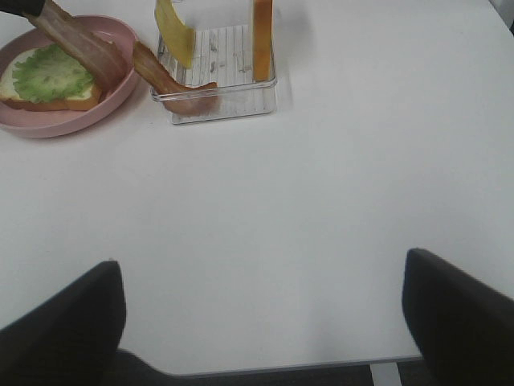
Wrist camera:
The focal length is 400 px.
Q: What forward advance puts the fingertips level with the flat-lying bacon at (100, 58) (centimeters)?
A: 39.2 cm
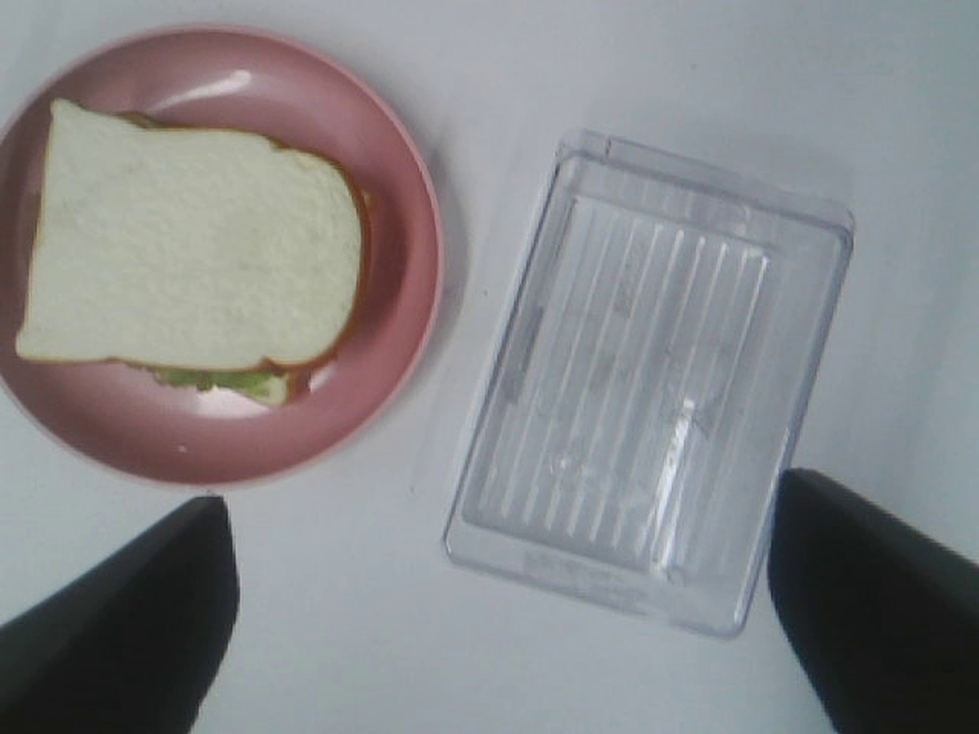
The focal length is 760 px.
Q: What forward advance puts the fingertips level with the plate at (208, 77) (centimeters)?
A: 27.4 cm
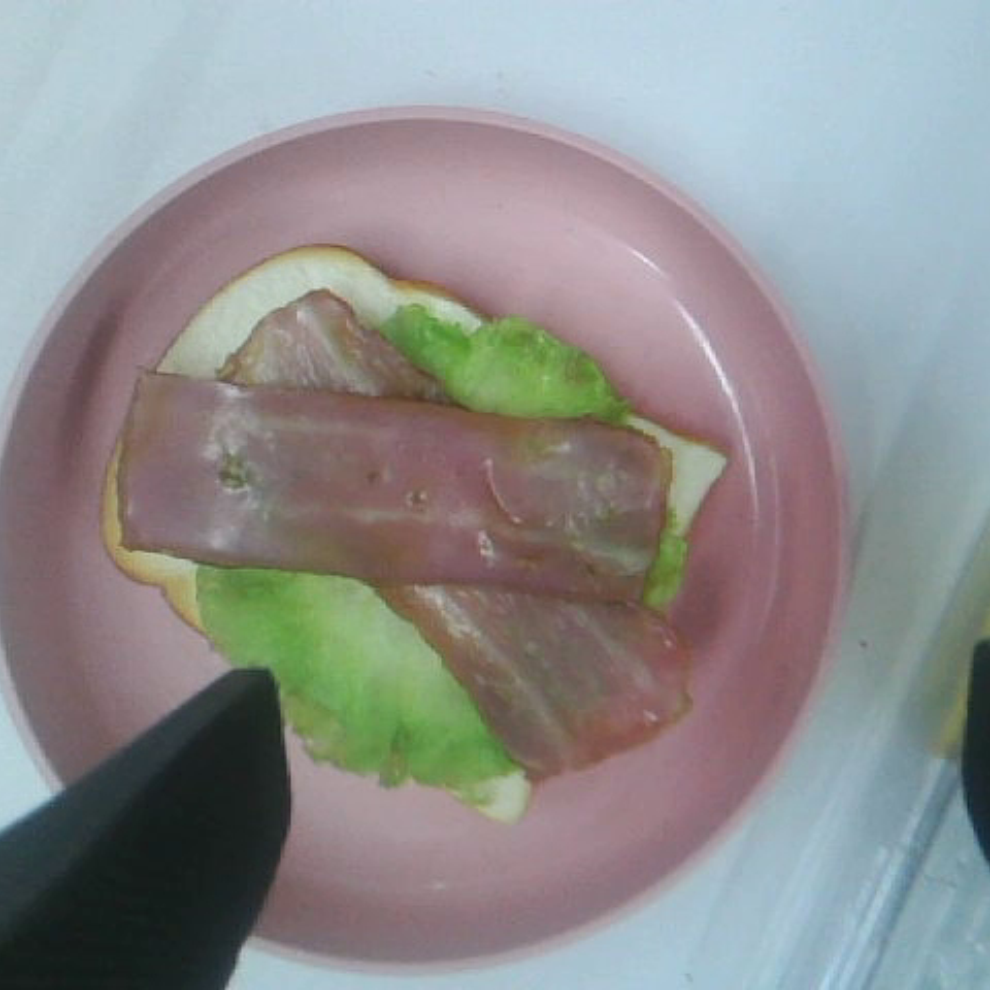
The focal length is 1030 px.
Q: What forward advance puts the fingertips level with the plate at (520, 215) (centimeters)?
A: 17.5 cm
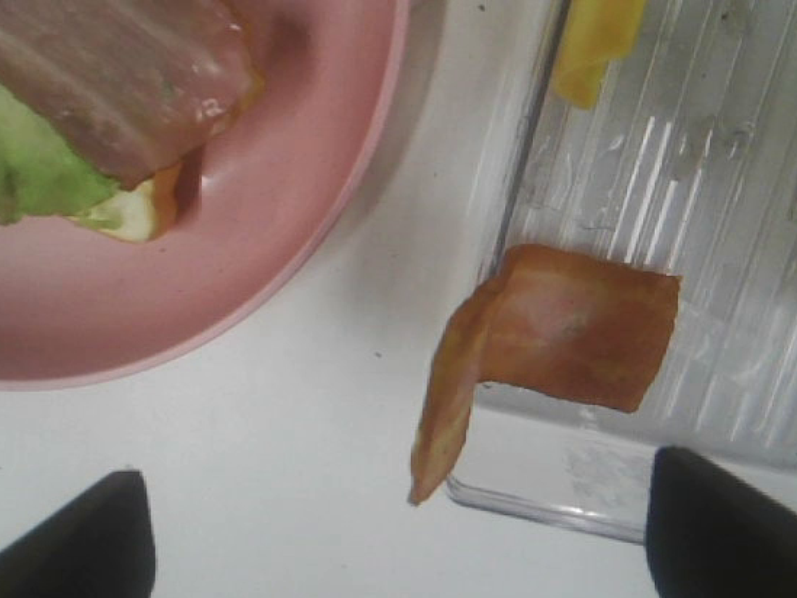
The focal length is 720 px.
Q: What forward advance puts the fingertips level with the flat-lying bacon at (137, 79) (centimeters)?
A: 7.7 cm
